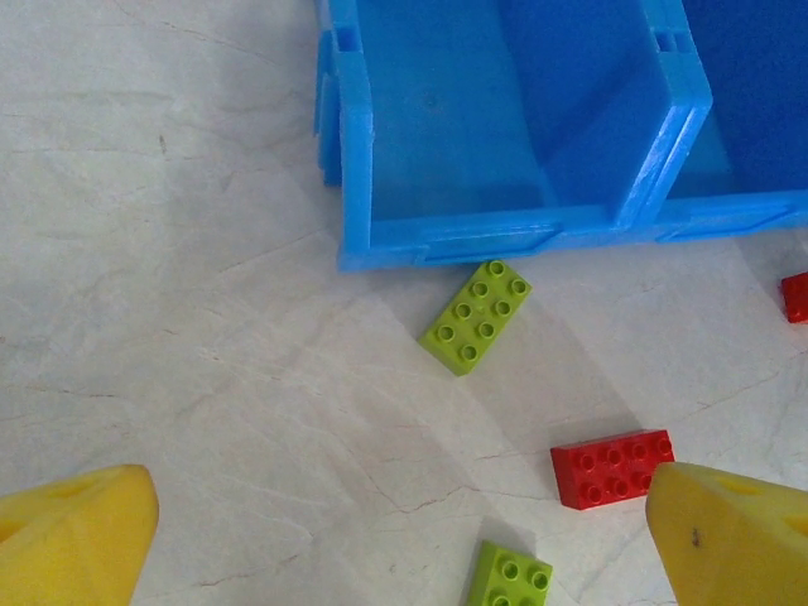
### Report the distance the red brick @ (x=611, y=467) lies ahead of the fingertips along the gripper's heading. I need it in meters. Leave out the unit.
0.130

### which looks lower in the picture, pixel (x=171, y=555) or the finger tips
pixel (x=171, y=555)

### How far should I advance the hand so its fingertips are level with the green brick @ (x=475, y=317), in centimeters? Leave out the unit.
17.2

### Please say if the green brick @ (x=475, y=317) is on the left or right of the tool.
right

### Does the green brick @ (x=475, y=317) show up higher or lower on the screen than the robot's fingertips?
higher

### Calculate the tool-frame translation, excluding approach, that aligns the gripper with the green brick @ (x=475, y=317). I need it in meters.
right: 0.042 / down: 0.052

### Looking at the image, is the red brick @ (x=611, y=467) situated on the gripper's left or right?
right

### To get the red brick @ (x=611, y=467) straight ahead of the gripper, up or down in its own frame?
down

